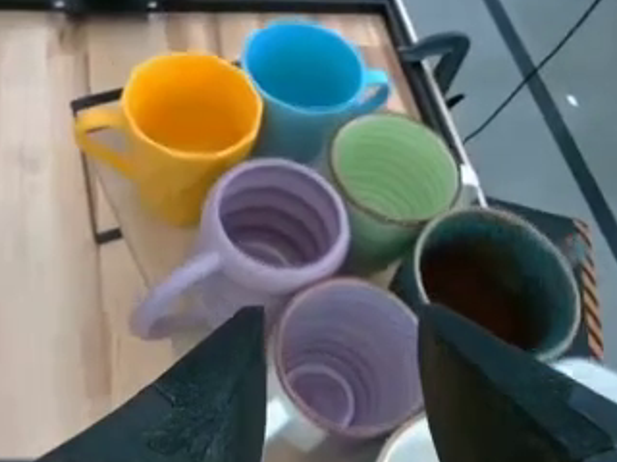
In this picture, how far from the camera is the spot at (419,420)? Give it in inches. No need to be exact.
12 in.
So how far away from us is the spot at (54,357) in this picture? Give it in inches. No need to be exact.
21 in.
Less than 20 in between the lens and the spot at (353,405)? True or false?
True.
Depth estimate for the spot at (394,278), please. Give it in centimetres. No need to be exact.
40 cm.
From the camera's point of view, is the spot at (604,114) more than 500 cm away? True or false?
False.
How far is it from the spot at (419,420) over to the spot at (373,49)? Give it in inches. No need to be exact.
24 in.
